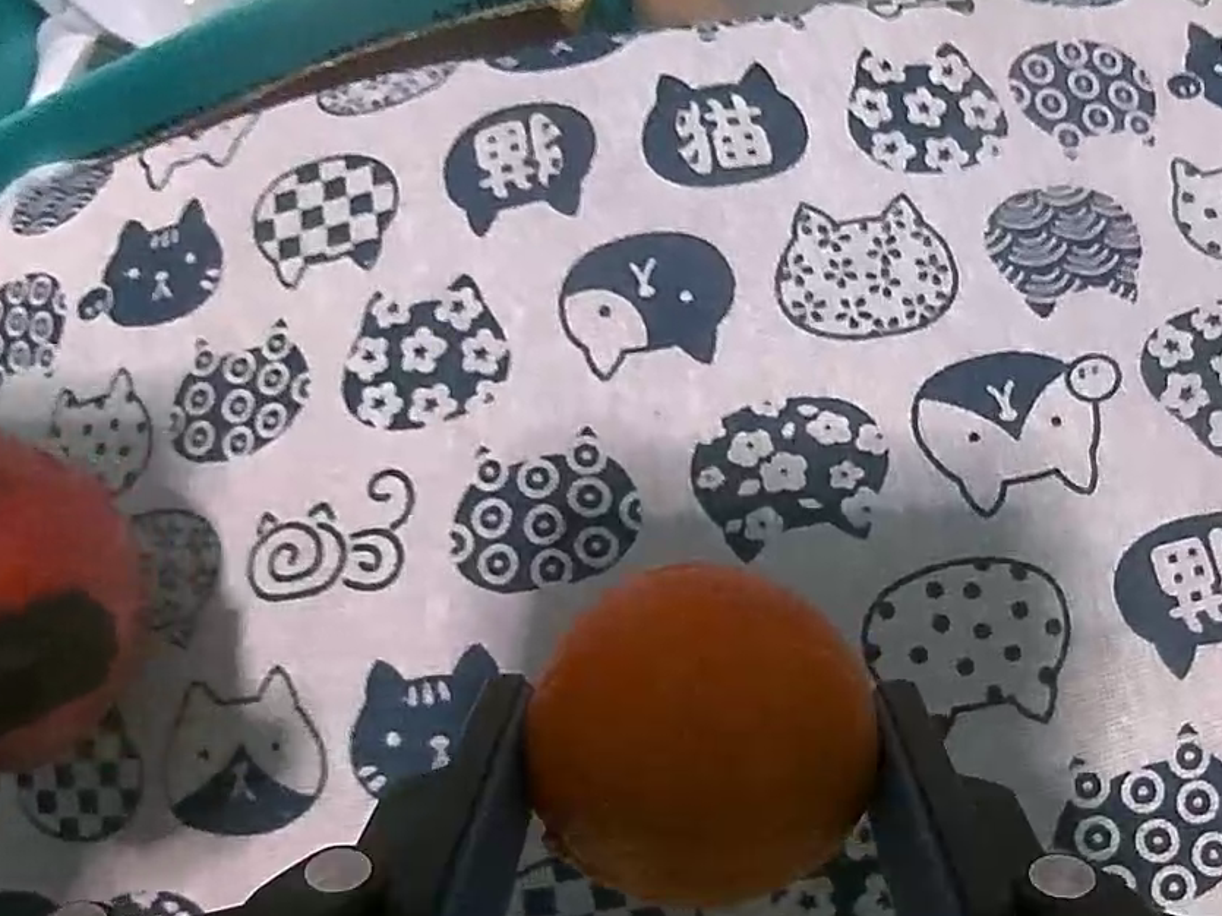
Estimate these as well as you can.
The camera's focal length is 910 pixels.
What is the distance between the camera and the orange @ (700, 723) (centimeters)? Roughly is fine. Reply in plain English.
I'd say 10 cm.
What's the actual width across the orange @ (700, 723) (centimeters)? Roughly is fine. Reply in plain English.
Just about 4 cm.
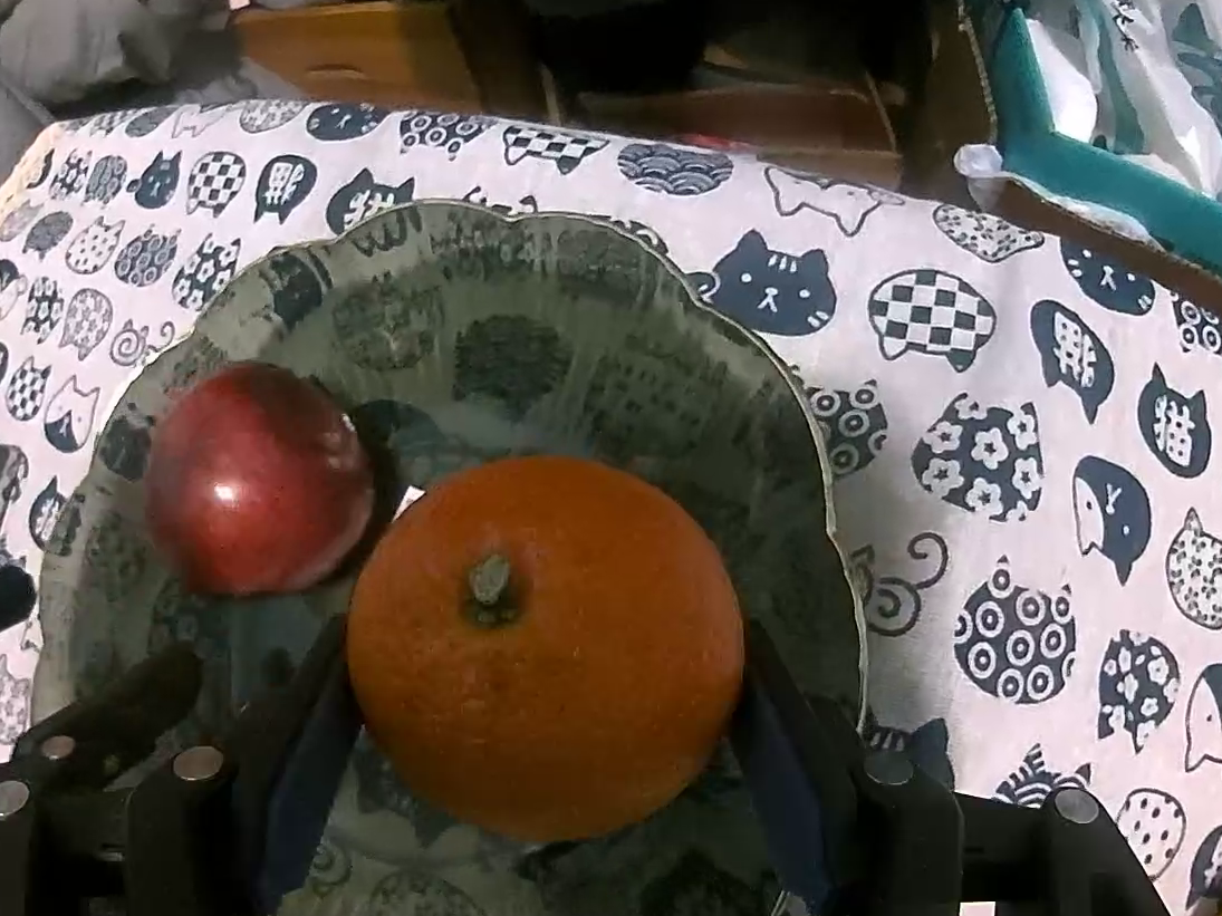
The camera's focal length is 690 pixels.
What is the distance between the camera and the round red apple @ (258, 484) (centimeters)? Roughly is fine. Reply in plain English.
I'd say 16 cm.
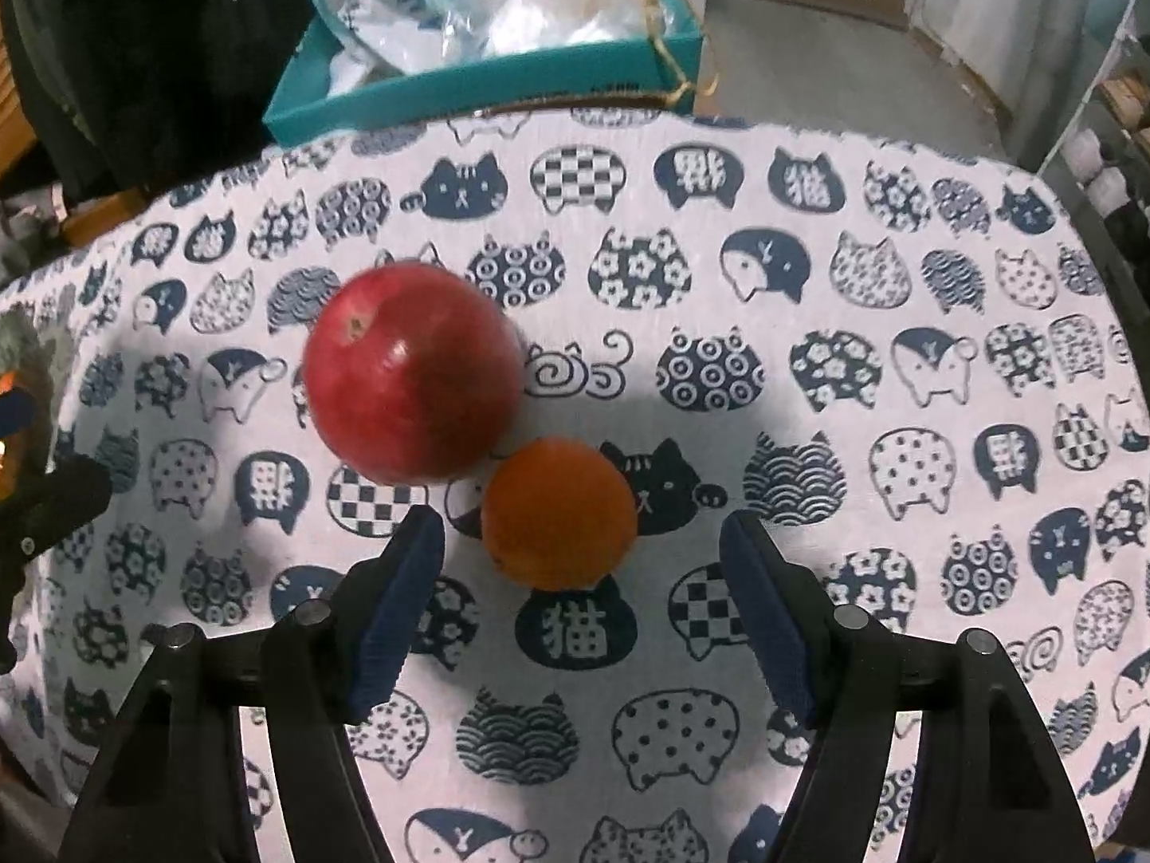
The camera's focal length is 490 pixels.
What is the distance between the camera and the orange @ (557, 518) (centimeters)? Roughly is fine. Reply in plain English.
I'd say 13 cm.
